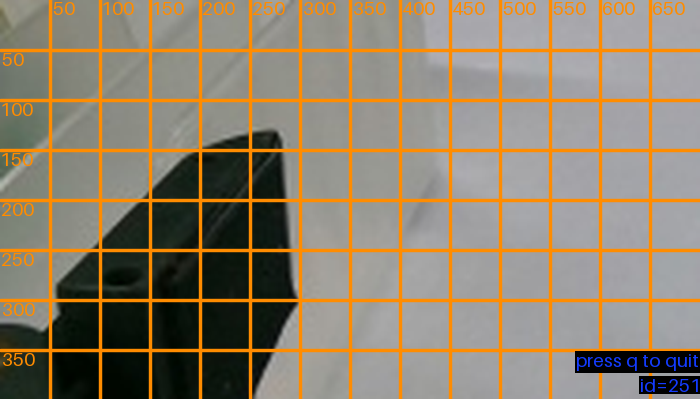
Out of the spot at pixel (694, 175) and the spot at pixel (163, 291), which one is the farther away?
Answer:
The spot at pixel (694, 175)
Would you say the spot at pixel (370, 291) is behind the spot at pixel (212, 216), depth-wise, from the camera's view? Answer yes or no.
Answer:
Yes
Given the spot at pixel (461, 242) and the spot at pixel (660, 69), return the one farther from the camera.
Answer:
The spot at pixel (660, 69)
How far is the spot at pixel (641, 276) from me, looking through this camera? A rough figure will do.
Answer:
~20 cm
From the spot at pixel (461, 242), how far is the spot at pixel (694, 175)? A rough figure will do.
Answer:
~7 cm
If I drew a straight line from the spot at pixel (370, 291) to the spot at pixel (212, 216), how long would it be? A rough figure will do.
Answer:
~13 cm
